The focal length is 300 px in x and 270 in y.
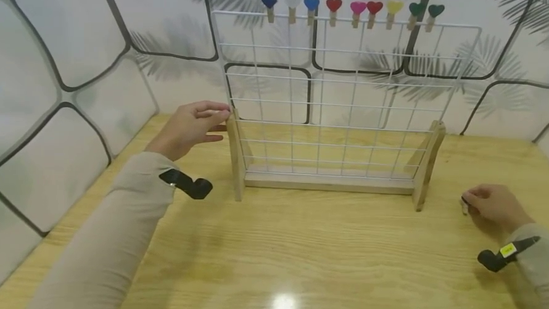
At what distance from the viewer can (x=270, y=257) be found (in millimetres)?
505

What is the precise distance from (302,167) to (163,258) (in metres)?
0.283

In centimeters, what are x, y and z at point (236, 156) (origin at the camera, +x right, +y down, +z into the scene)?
(-6.5, 0.3, 53.9)

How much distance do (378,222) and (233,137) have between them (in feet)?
1.028

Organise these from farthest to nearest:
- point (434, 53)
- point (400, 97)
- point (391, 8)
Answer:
point (400, 97)
point (434, 53)
point (391, 8)

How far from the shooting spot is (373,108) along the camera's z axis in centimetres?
67.6

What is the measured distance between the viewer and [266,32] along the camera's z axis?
1.854 feet

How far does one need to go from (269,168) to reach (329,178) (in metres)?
0.122

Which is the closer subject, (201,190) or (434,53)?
(201,190)

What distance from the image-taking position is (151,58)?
2.203ft

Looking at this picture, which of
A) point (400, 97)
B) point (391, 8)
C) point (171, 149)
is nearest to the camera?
point (391, 8)

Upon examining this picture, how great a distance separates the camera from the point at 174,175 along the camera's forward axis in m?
0.418

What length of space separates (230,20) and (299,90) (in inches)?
8.43

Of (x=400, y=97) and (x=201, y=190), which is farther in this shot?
(x=400, y=97)

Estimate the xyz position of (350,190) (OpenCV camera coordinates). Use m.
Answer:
(0.151, 0.082, 0.589)

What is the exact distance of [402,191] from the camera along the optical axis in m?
0.579

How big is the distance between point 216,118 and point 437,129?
0.358m

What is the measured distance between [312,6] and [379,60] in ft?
0.946

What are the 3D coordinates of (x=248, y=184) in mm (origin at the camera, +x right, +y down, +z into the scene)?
(-50, 67, 621)

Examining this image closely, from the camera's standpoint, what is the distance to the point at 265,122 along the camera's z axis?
0.735 metres

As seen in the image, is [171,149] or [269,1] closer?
[269,1]

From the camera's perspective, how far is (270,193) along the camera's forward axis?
60.5 centimetres

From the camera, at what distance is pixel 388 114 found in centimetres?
67.7
